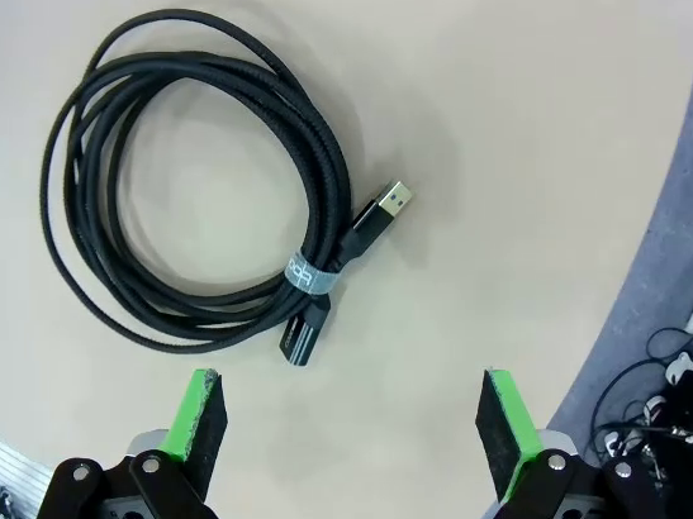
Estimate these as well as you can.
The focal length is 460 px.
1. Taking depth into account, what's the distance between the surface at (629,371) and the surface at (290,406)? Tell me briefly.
About 54.7 inches.
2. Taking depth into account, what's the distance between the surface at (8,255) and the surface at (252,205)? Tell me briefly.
About 6.4 inches.
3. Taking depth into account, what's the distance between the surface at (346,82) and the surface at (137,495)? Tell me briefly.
About 6.1 inches.
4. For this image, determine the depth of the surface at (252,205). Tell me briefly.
Depth: 7.5 inches.
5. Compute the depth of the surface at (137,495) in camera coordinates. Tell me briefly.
Maybe 3.3 inches.
